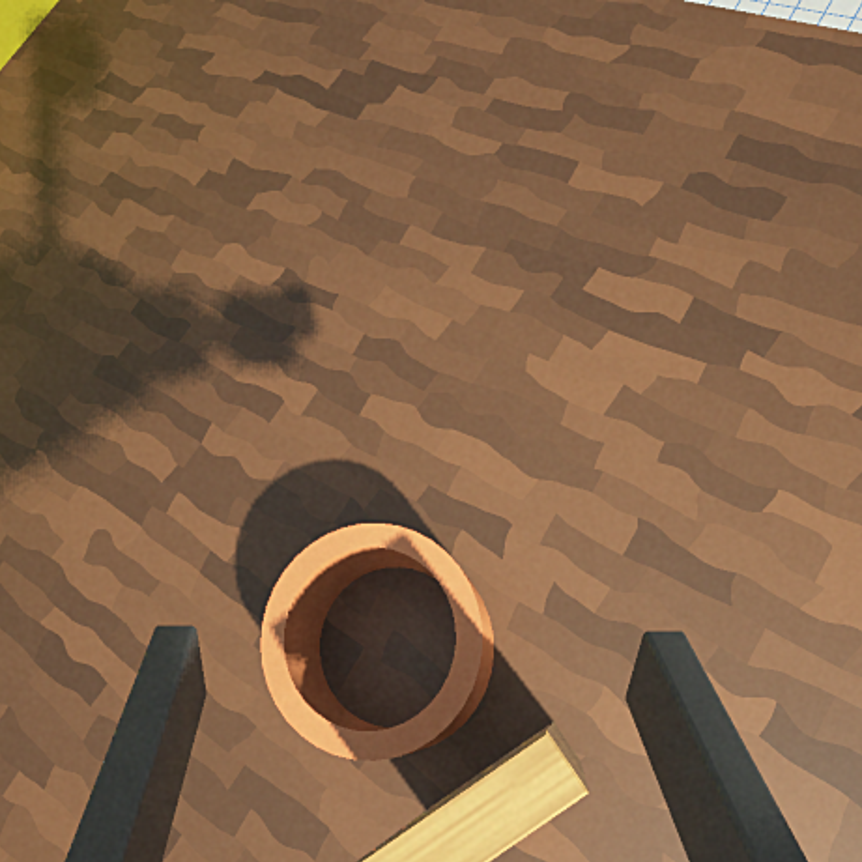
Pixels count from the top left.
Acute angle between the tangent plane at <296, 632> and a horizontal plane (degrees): 90
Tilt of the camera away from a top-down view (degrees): 24
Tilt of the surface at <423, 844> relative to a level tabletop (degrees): 0
